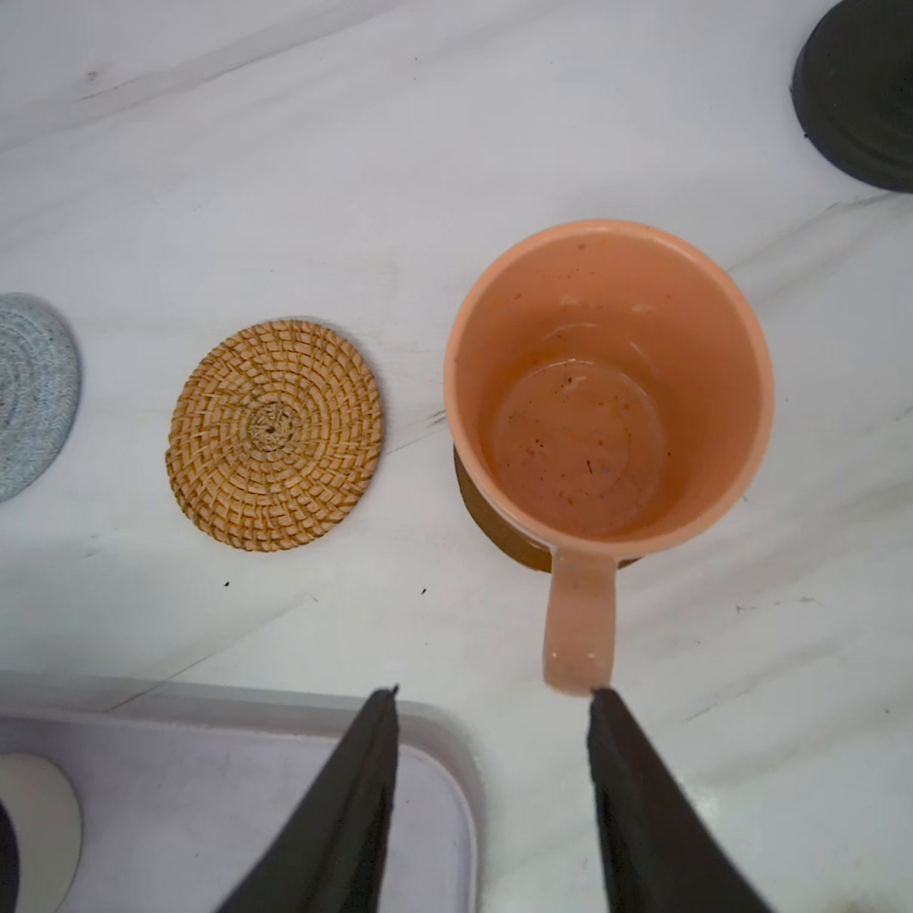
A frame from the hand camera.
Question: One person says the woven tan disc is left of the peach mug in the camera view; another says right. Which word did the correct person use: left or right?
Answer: left

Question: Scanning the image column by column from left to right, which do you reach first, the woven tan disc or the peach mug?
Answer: the woven tan disc

